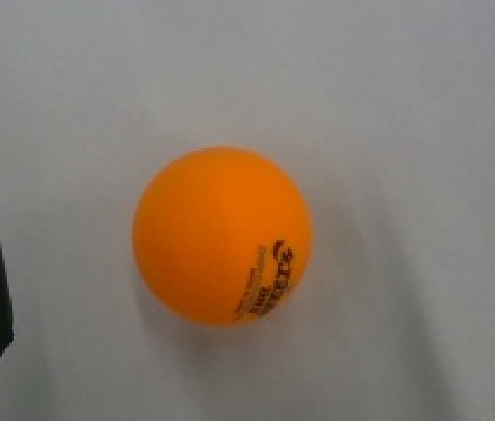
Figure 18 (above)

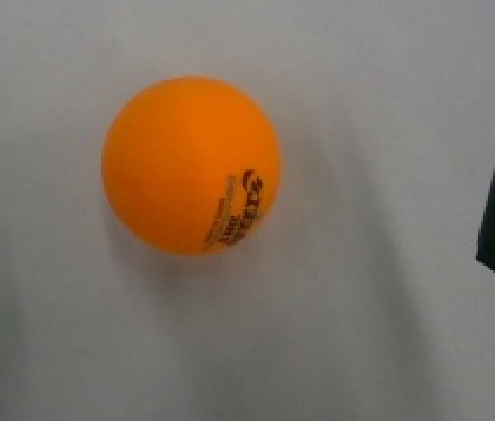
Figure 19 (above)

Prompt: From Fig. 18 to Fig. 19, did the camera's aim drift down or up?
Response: down

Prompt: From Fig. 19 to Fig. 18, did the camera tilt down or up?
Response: up

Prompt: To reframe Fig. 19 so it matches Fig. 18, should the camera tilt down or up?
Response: up

